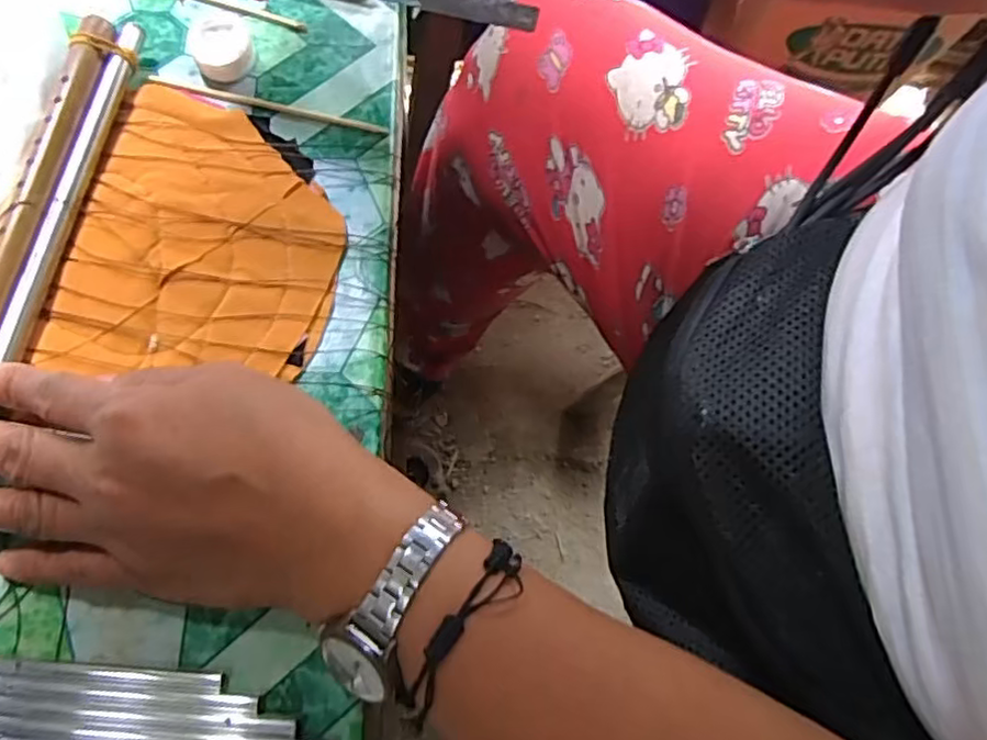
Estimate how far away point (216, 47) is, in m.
0.338
